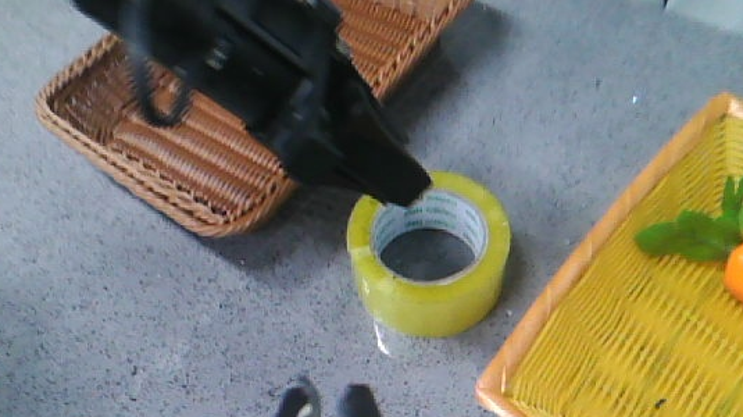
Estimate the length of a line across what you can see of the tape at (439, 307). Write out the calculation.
True span: about 10.9 cm
Edges: (357, 284), (509, 230)
Span in pixels = sqrt((509 - 357)^2 + (284 - 230)^2) = 161 px
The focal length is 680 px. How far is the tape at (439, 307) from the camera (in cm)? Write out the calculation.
Distance from the camera = focal length * true span / span in pixels = 680 * 10.9 / 161 = 46.0 cm
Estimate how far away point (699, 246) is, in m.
0.449
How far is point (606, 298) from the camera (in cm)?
43.6
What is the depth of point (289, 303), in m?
0.506
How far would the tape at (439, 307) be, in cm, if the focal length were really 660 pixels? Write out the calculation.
Distance from the camera = focal length * true span / span in pixels = 660 * 10.9 / 161 = 44.7 cm
